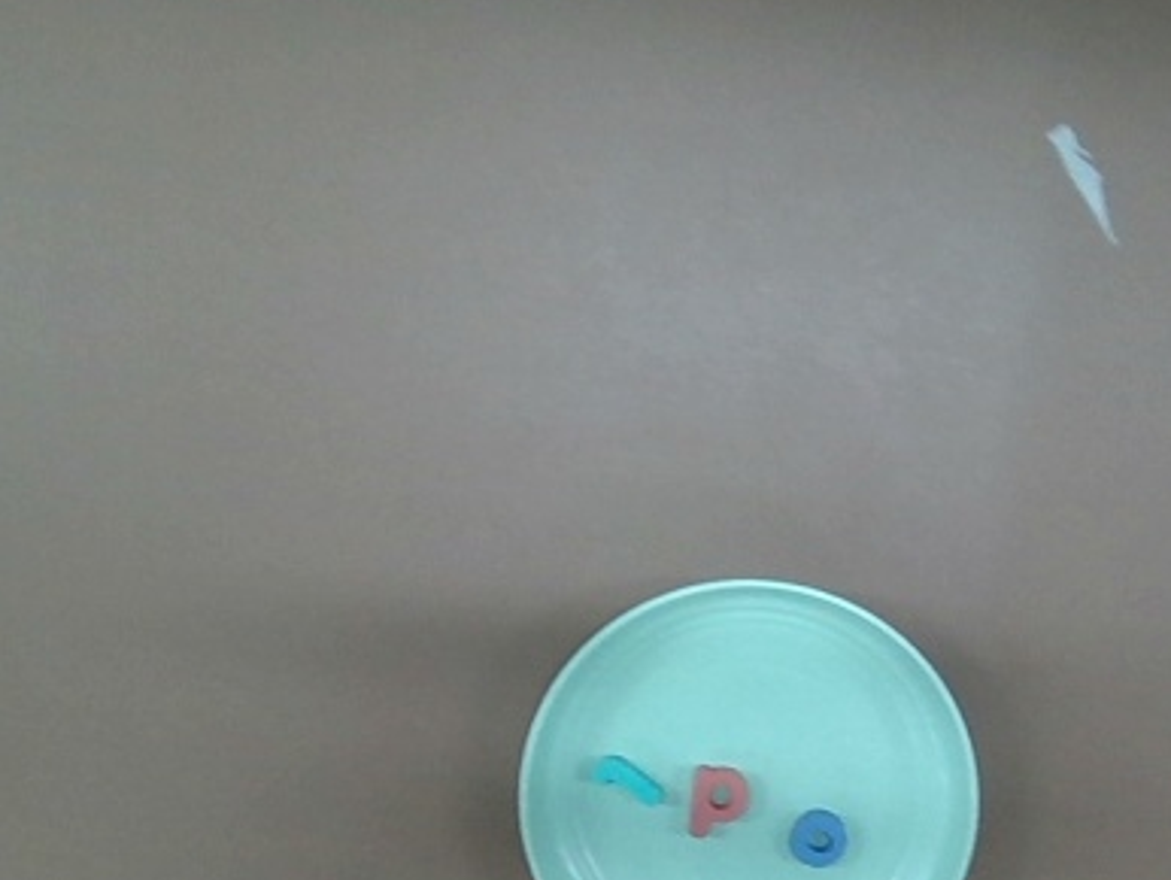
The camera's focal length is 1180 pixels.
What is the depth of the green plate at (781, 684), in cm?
51.1
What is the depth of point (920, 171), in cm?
49.6
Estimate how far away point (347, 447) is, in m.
0.518
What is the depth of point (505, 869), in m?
0.540
